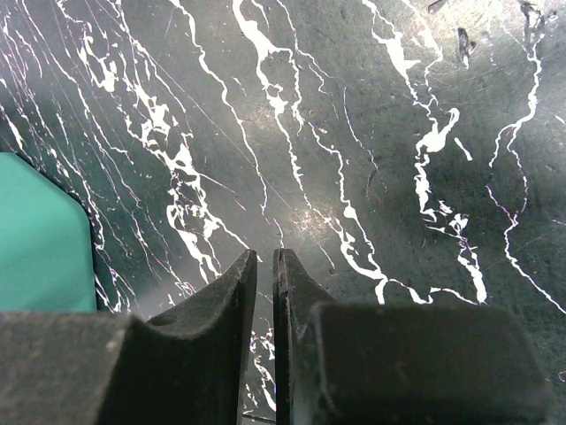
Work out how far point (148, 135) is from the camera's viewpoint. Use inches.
about 9.8 in
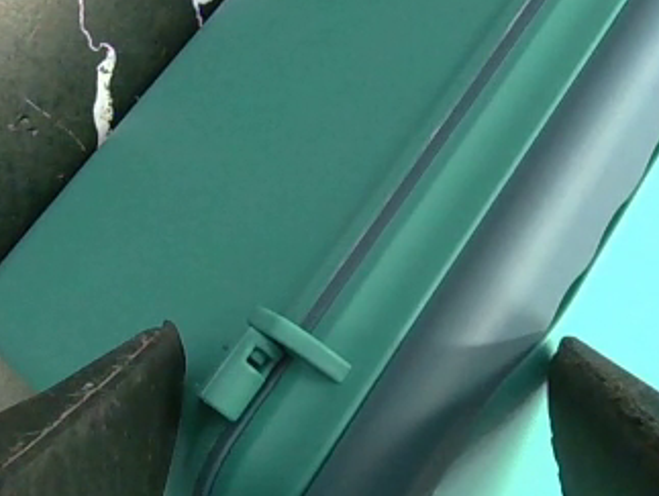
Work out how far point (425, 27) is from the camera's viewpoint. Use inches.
about 6.9 in
